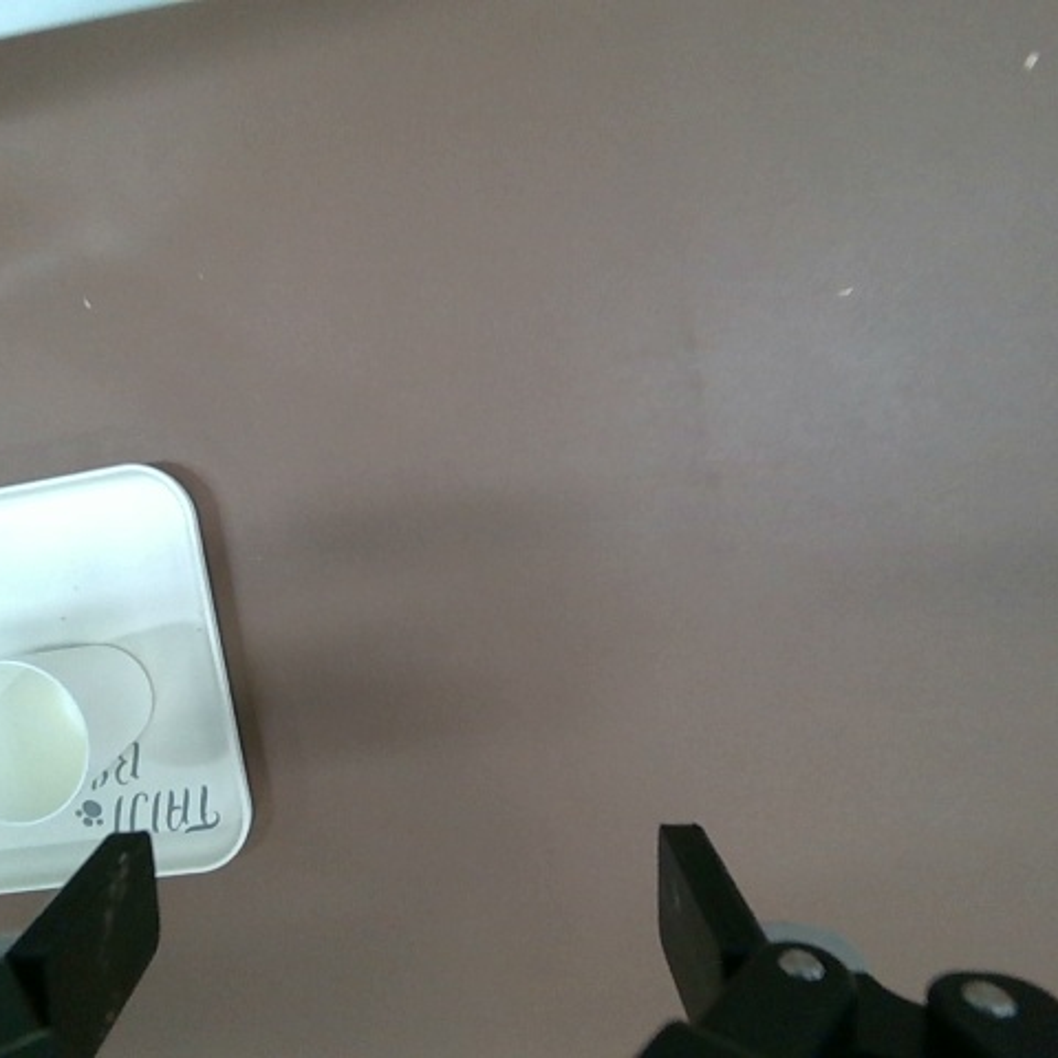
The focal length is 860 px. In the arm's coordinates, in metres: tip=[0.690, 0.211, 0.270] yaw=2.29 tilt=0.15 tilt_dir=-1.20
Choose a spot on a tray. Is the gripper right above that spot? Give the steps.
Tray: pixel (175, 554)
Spot straight below the gripper: (515, 616)
Error right in the image: about -0.177 m
Error up in the image: about 0.031 m
Image right, in the arm's axes = (cos(yaw), sin(yaw)) = (cos(2.29), sin(2.29)) = (-0.659, 0.752)
Image up, in the arm's axes = (-sin(yaw), cos(yaw)) = (-0.752, -0.659)
Move = error right * image right + error up * image up = -0.177 * (-0.659, 0.752) + 0.031 * (-0.752, -0.659) = (0.093, -0.154) m
New position = tip + move = (0.690, 0.211) + (0.093, -0.154) = (0.783, 0.057) m
Length of the move = sqrt(0.093^2 + (-0.154)^2) = 0.180 m
Lined up (within 0.02 m)? 0.180 >= 0.02, so no
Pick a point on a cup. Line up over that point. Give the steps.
Cup: pixel (9, 739)
Spot straight below the gripper: (515, 616)
Error right in the image: about -0.244 m
Error up in the image: about -0.056 m
Image right, in the arm's axes = (cos(yaw), sin(yaw)) = (cos(2.29), sin(2.29)) = (-0.659, 0.752)
Image up, in the arm's axes = (-sin(yaw), cos(yaw)) = (-0.752, -0.659)
Move = error right * image right + error up * image up = -0.244 * (-0.659, 0.752) + (-0.056) * (-0.752, -0.659) = (0.203, -0.147) m
New position = tip + move = (0.690, 0.211) + (0.203, -0.147) = (0.893, 0.064) m
Length of the move = sqrt(0.203^2 + (-0.147)^2) = 0.251 m
Already lined up (within 0.02 m)? 0.251 >= 0.02, so no
